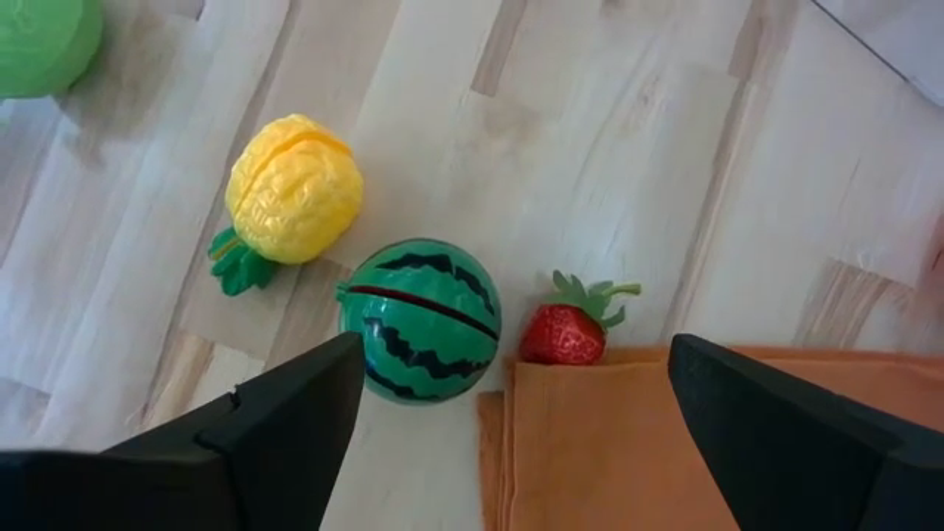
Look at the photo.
Prompt: In a coordinate system for this image where y increases upward, would the strawberry @ (568, 332) get a higher y value than the yellow fruit @ (292, 188)?
Response: No.

Prompt: Where should a robot be, right or left of the yellow fruit @ (292, 188), to pull it away from the side edge of the picture it's nearest?
Response: Right.

Prompt: If someone viewed this photo upside down, would the toy watermelon look lower than the yellow fruit @ (292, 188) to them?
Response: No.

Prompt: If the toy watermelon were knocked directly away from the strawberry @ (568, 332), would it slide toward the left or right edge of the picture?
Response: Left.

Prompt: Starting at the middle of the photo, does the path to the yellow fruit @ (292, 188) head towards or away from the left border?
Response: Towards.

Prompt: From the camera's view, to catch the strawberry @ (568, 332) before it topples sideways into the toy watermelon, put the support on its left or right side?
Response: Left.

